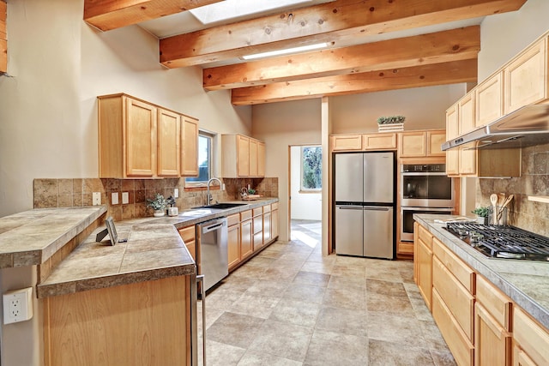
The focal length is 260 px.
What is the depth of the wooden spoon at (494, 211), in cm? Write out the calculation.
Edge pixels: (493, 193), (493, 224)
Real size across the view ≈ 29.9 cm
Apparent size = 224 - 193 = 31 px
Depth = focal length × real size / apparent size = 260 × 29.9 / 31 = 250.8 cm
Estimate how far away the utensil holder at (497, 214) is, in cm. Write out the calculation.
Edge pixels: (488, 215), (507, 215)
Real size across the view ≈ 18.3 cm
Apparent size = 507 - 488 = 19 px
Depth = focal length × real size / apparent size = 260 × 18.3 / 19 = 250.4 cm
